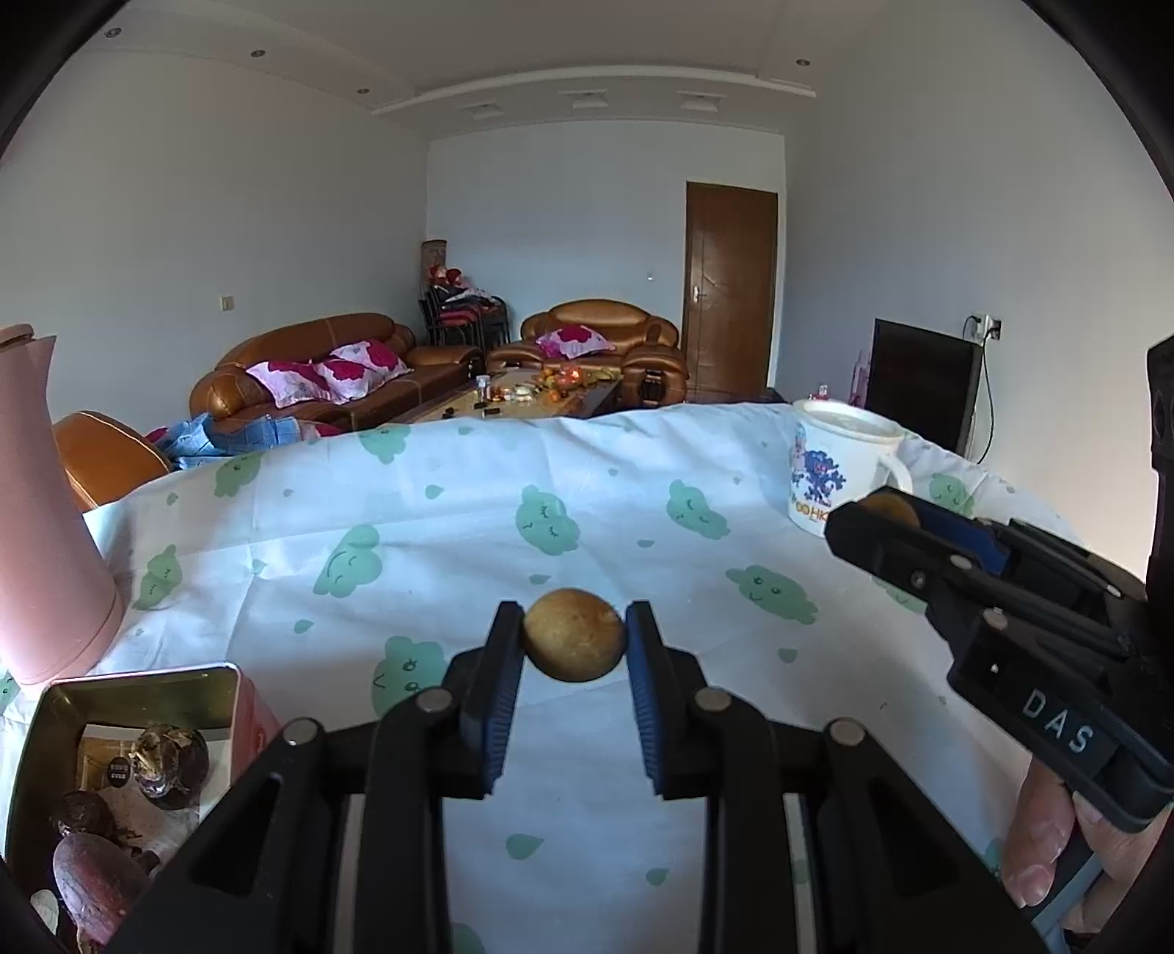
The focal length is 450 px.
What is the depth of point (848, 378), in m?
2.360
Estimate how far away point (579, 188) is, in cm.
348.2
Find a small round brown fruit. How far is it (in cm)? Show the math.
Position in the image: (572, 630)
Opposite edges: (524, 635), (624, 635)
Size in the image = 624 - 524 = 100 px
True size ≈ 2.5 cm
Depth = focal length × true size / size in the image = 450 × 2.5 / 100 = 11.2 cm
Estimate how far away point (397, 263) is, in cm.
353.5
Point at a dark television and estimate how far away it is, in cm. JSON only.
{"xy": [923, 376], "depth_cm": 120.6}
